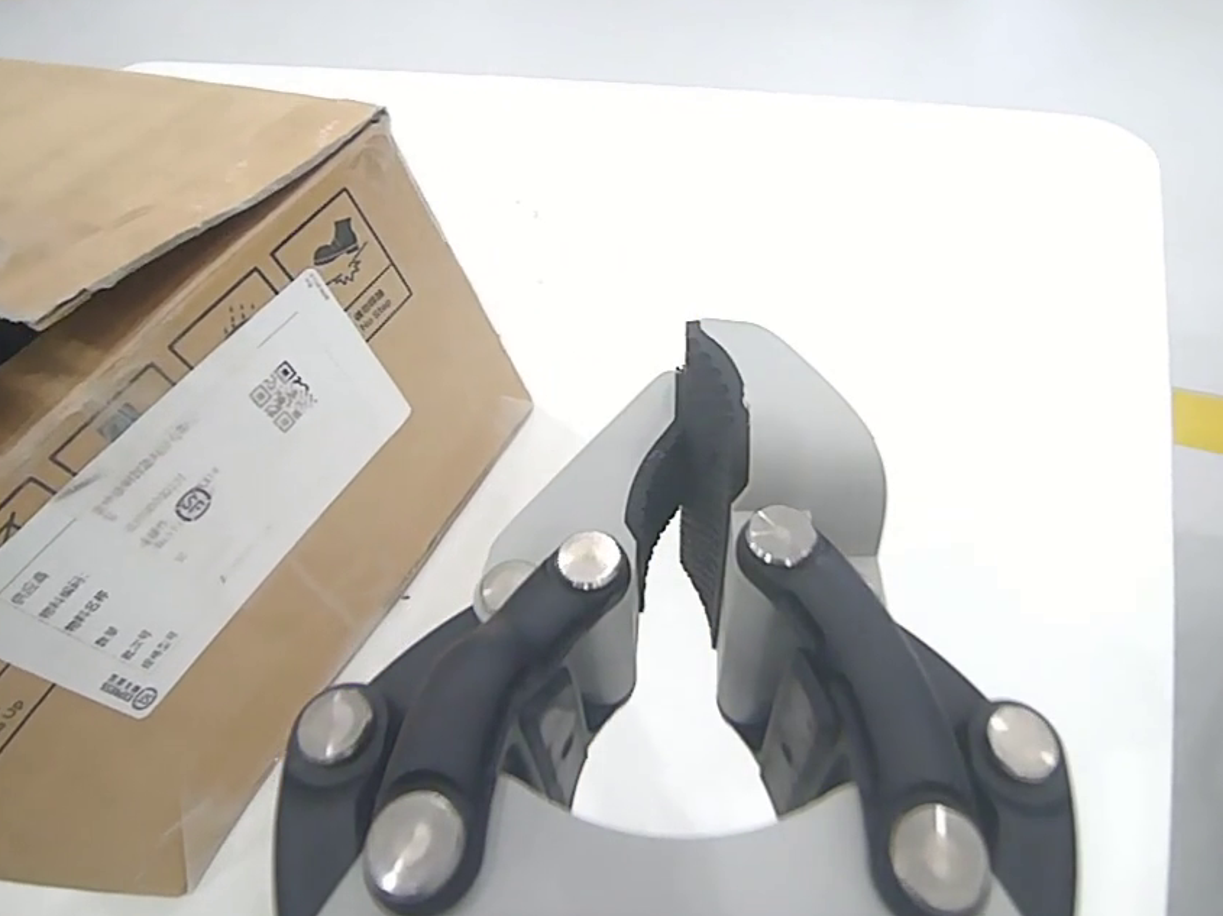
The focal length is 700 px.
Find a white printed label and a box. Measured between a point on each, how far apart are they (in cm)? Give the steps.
White printed label: at (104, 596), depth ≈ 18.7 cm
Box: at (181, 342), depth ≈ 18.9 cm
Difference across the image ≈ 7.5 cm
Depth difference = 18.9 - 18.7 = 0.2 cm
Total distance = √(difference across the image² + depth difference²) = √(7.5² + 0.2²) = 7.5 cm
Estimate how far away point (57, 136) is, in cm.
25.3
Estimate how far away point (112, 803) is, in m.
0.202
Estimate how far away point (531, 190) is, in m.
0.460
